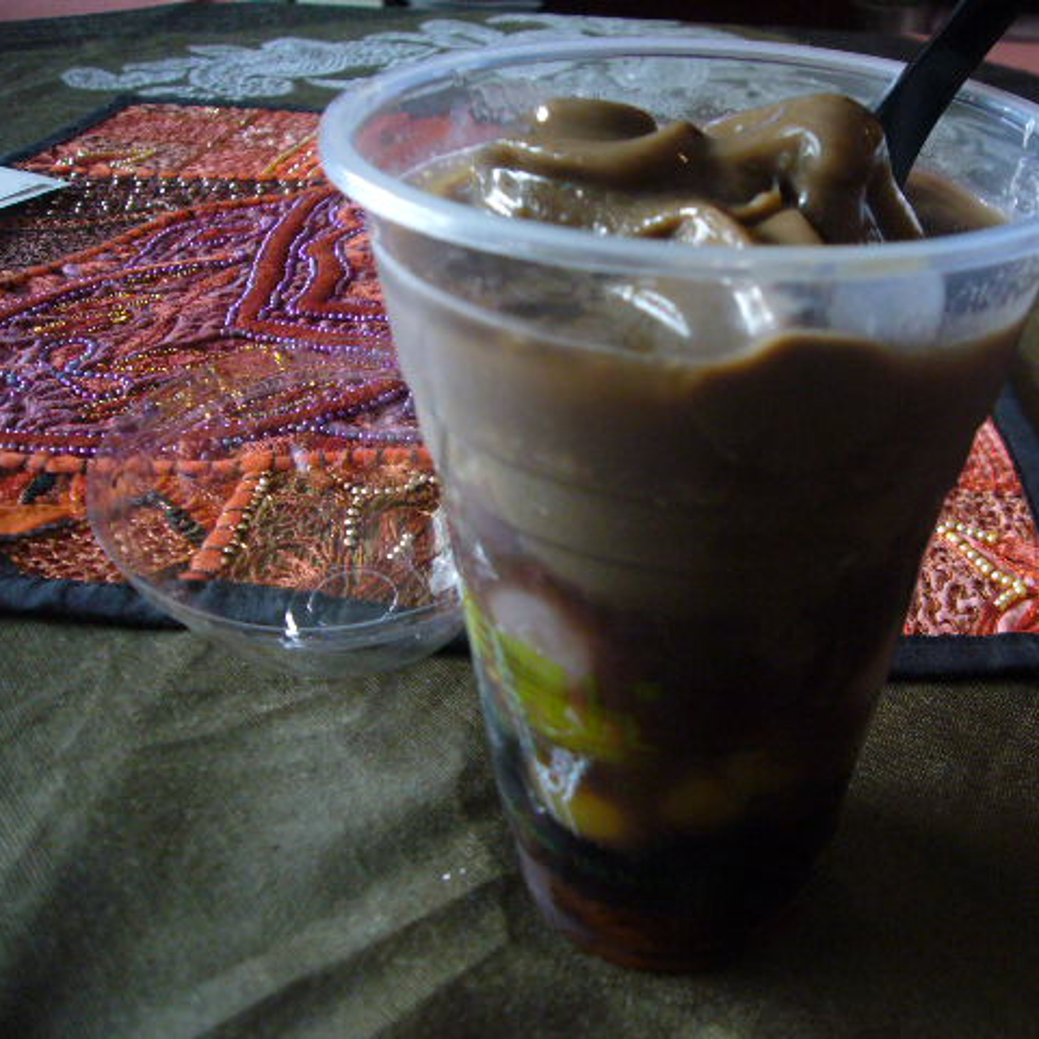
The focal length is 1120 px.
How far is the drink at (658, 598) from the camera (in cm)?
18.0
